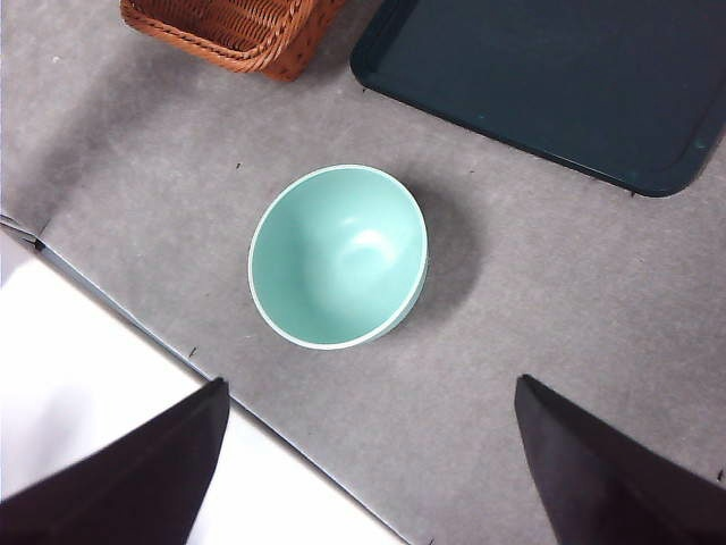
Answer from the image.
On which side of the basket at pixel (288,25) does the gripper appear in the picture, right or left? right
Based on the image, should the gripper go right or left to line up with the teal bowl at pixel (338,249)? left
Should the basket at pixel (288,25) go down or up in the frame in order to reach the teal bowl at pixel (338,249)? down
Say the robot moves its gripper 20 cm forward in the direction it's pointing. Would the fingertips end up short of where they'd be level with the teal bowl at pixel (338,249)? Yes
